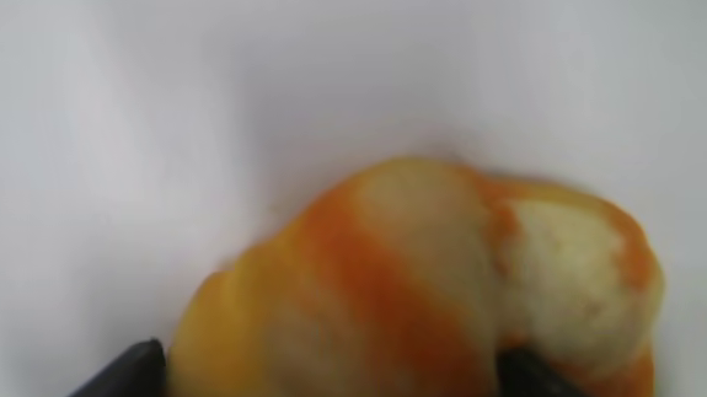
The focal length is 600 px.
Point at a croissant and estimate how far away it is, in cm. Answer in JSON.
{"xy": [387, 262], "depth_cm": 10.1}
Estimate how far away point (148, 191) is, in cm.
12.2
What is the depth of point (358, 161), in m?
0.123
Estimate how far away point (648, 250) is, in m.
0.122
